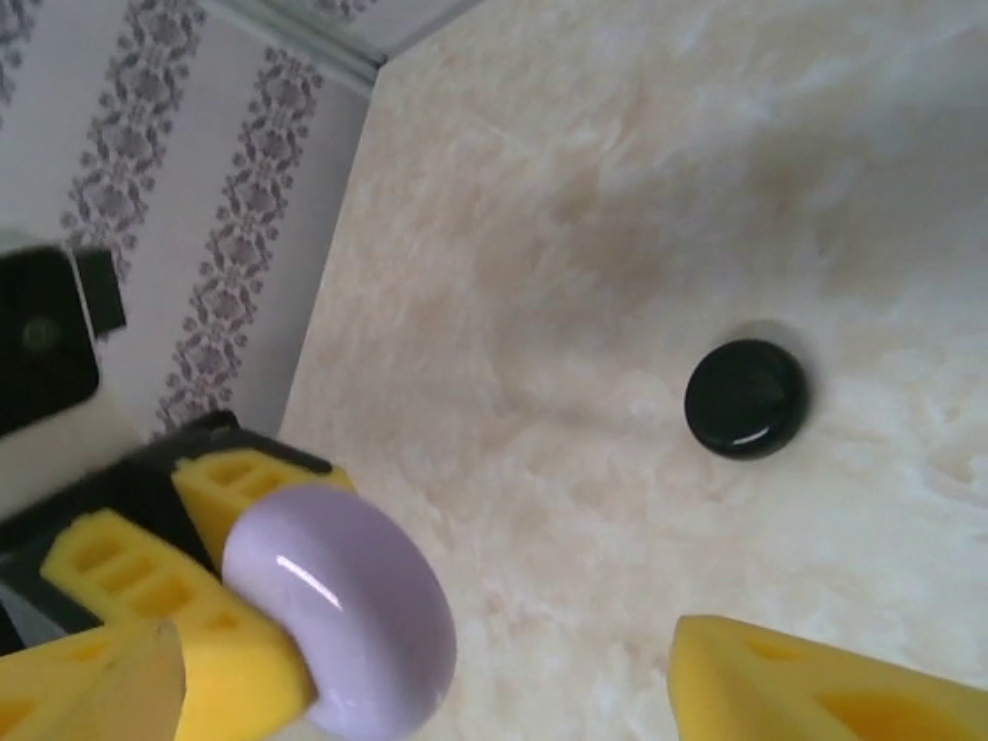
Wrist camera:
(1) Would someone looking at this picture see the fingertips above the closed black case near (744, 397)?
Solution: No.
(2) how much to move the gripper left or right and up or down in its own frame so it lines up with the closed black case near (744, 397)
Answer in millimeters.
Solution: 125mm right, 48mm down.
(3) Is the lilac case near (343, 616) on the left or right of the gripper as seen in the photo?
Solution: Left.
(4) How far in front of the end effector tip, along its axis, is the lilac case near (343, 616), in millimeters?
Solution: 14mm.
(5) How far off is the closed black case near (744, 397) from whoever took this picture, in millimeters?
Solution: 268mm.
